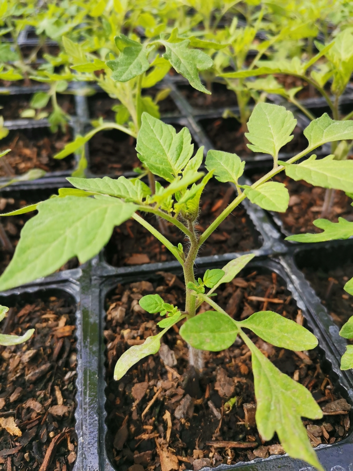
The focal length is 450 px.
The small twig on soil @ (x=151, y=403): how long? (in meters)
0.012
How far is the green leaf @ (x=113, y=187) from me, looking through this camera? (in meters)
0.107
